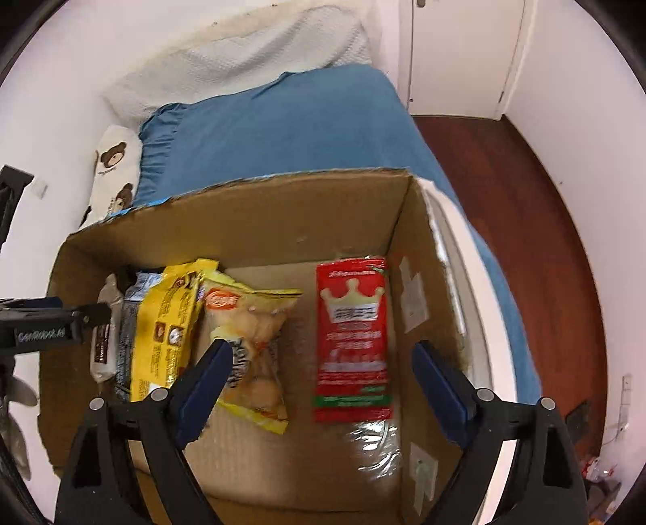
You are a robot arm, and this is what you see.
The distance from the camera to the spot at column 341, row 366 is 18 cm.
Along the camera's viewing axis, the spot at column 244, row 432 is 17 cm out.
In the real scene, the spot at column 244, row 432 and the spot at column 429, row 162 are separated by 78 cm, point to point.
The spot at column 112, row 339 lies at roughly 17 cm from the camera.
